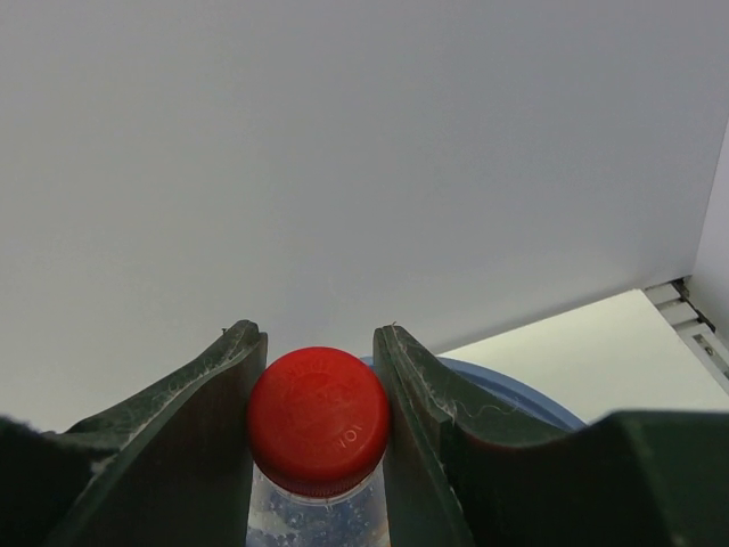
**What's the distance from my viewpoint to pixel (x=205, y=503)?**
approximately 77 mm

**How far away from the viewer does pixel (x=382, y=361) sit?**
approximately 124 mm

**Determine whether pixel (x=449, y=482) or pixel (x=562, y=358) is closer to the camera.**
pixel (x=449, y=482)

**What depth does the camera see pixel (x=423, y=92) at?**
approximately 371 mm

